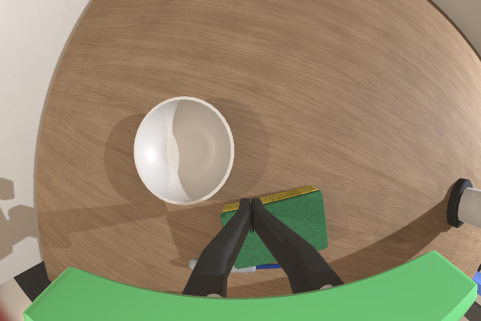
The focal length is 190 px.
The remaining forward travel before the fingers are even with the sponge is 11 mm.
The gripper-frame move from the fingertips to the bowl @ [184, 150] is 67 mm to the left, 41 mm up and 53 mm forward.
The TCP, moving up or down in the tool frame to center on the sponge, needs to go 11 mm down.
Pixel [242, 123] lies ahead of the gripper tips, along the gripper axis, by 56 mm.
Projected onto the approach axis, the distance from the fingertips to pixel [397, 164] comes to 37 mm.
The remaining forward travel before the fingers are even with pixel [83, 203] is 60 mm.
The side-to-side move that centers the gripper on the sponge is 40 mm to the right.
